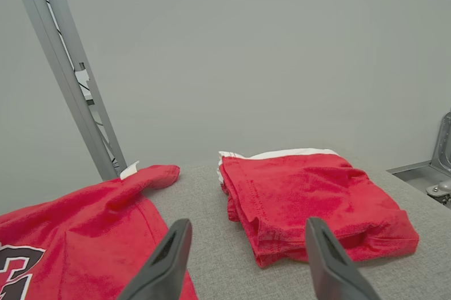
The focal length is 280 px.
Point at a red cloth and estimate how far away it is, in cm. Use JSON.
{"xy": [283, 189], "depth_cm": 24.1}
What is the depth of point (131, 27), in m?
0.56
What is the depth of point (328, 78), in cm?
71.0
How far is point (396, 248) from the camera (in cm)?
20.7
